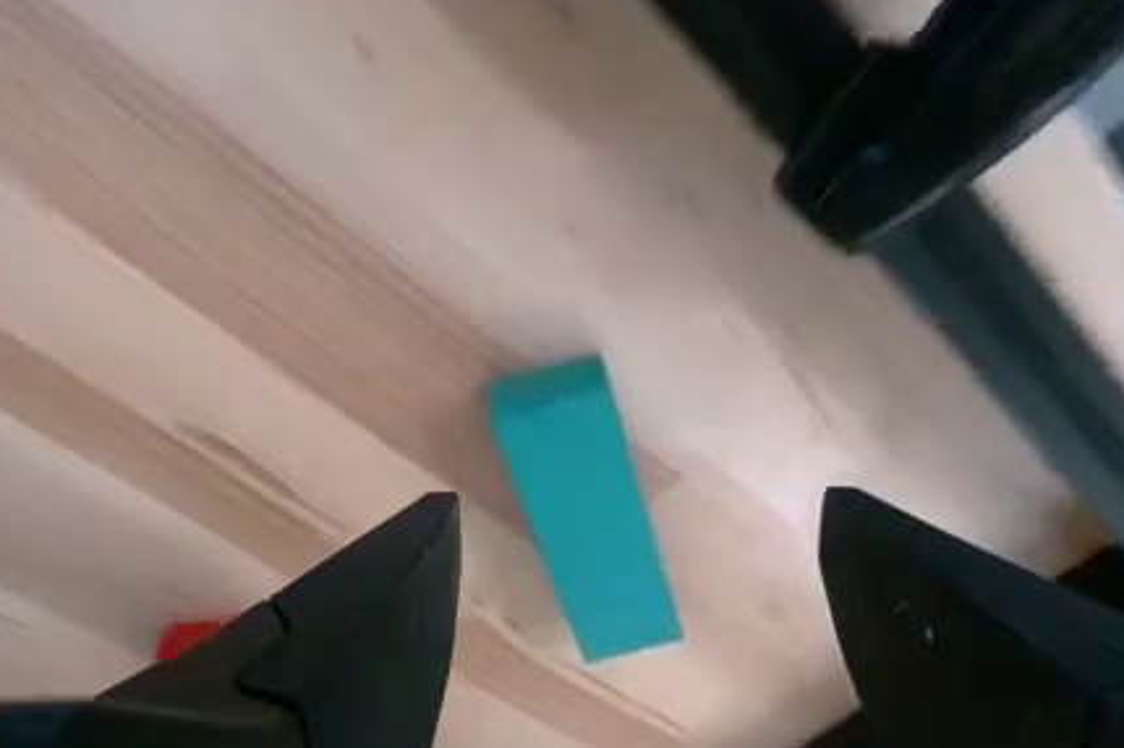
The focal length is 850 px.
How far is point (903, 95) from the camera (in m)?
0.12
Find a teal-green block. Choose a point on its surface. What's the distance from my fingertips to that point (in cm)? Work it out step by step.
Where the fingertips would meet: pixel (652, 523), depth ≈ 10.9 cm
Teal-green block: pixel (581, 542), depth ≈ 17.8 cm
Ahead = object depth - fingertip depth = 17.8 - 10.9 = 6.9 cm
Right of the fingertips ≈ -0.8 cm
Down from the fingertips ≈ 1.6 cm
Straight-line distance = sqrt(ahead^2 + right^2 + down^2) = sqrt(6.9^2 + (-0.8)^2 + 1.6^2) = 7.1 cm
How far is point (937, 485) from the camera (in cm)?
19.8
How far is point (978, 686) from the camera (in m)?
0.07
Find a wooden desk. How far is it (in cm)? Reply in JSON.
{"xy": [35, 328], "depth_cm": 15.8}
